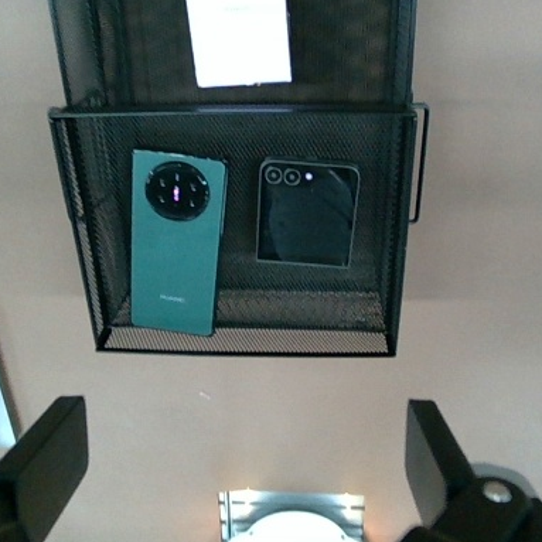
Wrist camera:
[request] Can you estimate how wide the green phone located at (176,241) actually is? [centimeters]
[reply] 7.0
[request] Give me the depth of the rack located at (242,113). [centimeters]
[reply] 36.7
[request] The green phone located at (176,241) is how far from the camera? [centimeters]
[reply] 42.3
